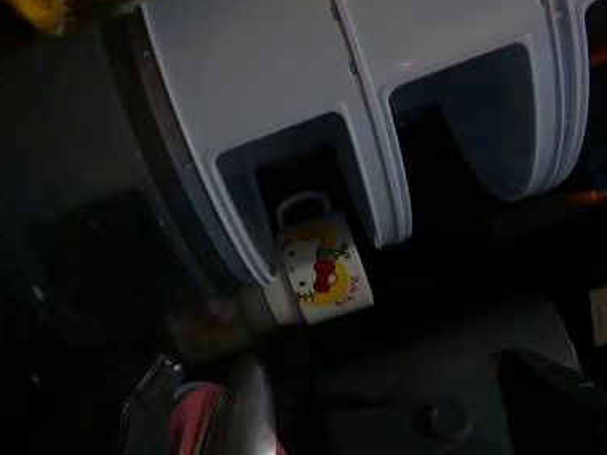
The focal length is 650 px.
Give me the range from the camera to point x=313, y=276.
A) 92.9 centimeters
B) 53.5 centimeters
B
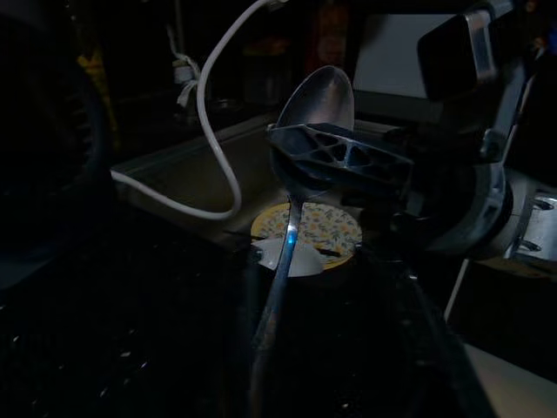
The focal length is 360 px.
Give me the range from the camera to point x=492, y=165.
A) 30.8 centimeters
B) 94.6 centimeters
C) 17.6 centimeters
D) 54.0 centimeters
C
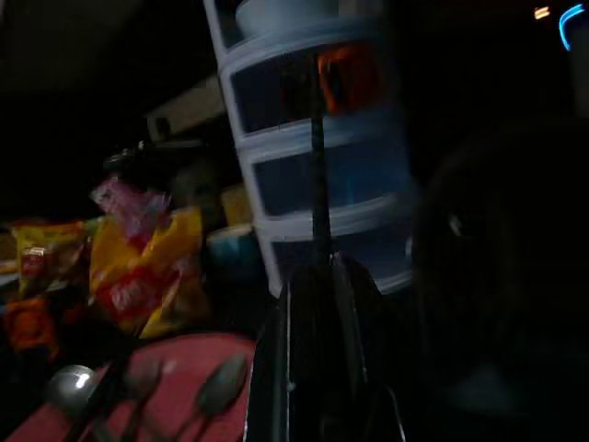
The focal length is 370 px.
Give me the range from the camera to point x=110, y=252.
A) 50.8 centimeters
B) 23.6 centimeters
A
